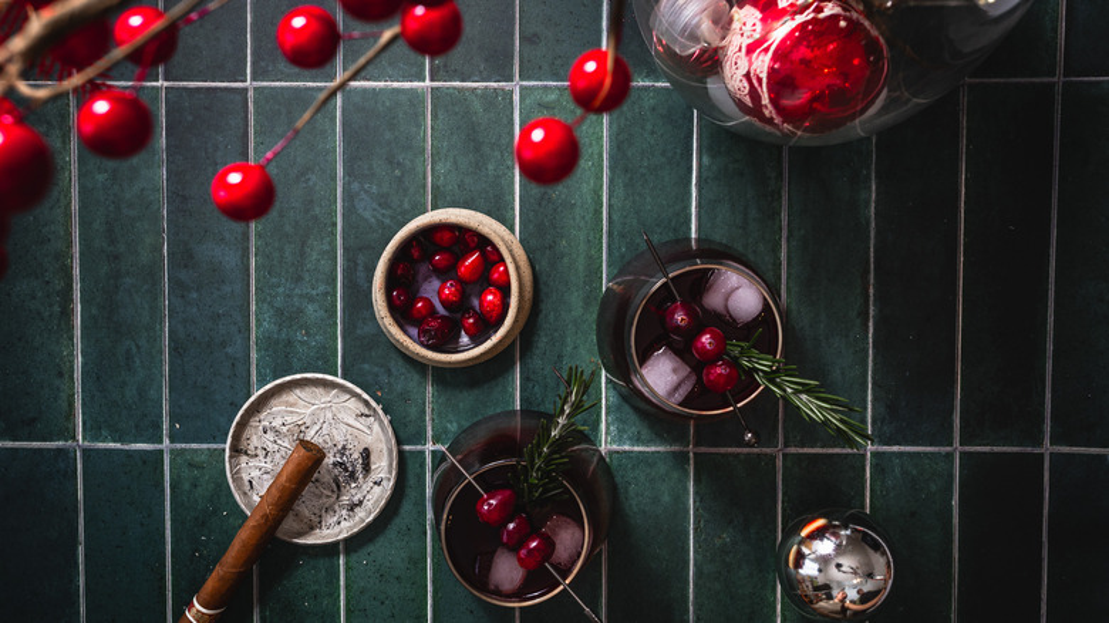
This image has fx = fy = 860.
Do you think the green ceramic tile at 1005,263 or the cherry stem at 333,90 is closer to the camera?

The cherry stem

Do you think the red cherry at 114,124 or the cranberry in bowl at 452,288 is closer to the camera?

The red cherry

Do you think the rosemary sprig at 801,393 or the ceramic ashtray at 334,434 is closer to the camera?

The rosemary sprig

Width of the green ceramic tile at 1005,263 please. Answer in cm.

5.6 centimetres

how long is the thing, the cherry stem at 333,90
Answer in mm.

56 millimetres

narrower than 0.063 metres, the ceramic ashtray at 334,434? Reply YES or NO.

NO

